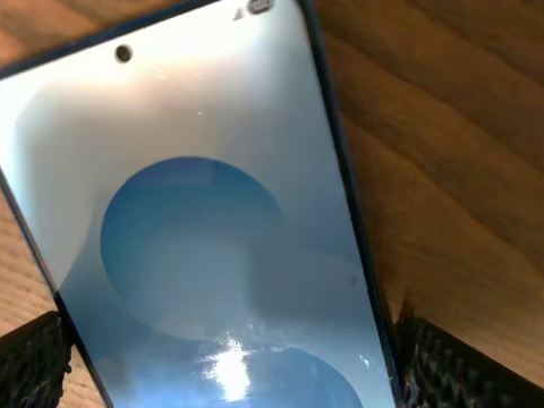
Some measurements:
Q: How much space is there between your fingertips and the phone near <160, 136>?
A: 5.3 cm
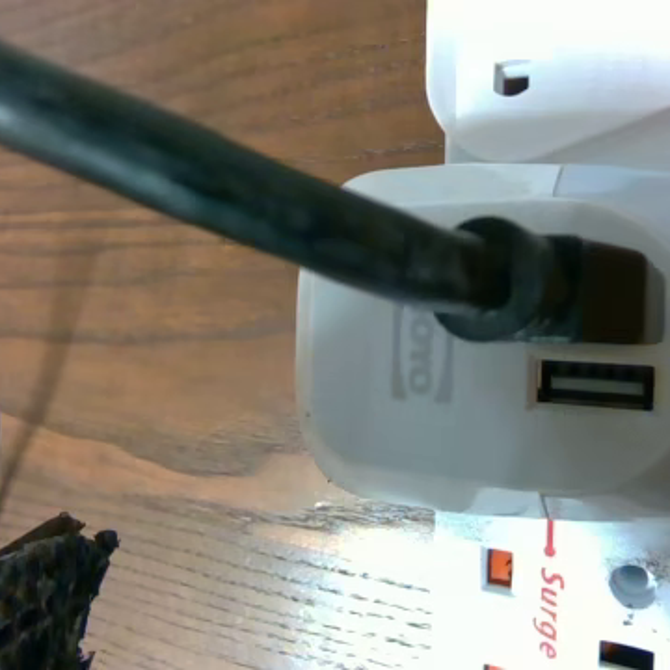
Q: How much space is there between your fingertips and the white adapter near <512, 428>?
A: 3.4 cm
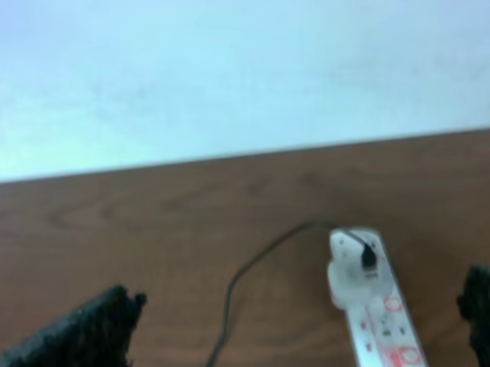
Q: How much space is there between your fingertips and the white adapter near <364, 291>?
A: 28.5 cm
